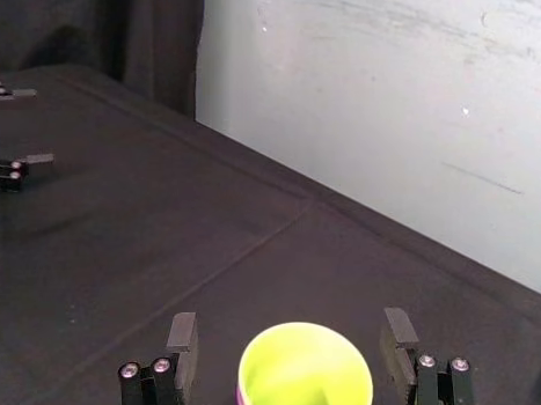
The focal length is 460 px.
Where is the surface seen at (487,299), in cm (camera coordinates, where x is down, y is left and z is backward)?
(8.4, -18.7, -40.1)

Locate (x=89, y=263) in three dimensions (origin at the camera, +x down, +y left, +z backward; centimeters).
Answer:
(5.3, 15.9, -40.0)

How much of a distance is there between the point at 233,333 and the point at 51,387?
5.07 inches

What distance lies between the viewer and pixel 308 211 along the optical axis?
1.601ft

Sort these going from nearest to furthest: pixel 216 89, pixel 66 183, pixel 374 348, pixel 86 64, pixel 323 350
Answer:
pixel 323 350 < pixel 374 348 < pixel 66 183 < pixel 86 64 < pixel 216 89

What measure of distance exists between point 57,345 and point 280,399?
0.172 meters

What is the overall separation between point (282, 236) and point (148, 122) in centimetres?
29.8

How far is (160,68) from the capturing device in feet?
2.743

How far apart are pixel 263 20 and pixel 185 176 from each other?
1.448 ft

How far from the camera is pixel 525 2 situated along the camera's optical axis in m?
0.544

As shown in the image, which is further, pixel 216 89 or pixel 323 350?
pixel 216 89

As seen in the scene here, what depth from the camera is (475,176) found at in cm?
67.0

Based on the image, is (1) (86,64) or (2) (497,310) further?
(1) (86,64)

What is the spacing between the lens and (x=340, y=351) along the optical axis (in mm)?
254

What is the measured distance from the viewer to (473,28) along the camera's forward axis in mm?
594

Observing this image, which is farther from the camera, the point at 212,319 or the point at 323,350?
the point at 212,319

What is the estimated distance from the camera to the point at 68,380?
30.8 centimetres

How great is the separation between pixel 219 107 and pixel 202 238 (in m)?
0.629

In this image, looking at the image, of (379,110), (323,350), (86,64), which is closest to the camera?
(323,350)

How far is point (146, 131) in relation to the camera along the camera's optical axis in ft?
2.003

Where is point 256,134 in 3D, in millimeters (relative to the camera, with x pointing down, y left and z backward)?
(-144, 30, -961)

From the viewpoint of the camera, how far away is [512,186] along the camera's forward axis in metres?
0.639

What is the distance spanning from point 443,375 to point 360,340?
0.209 metres
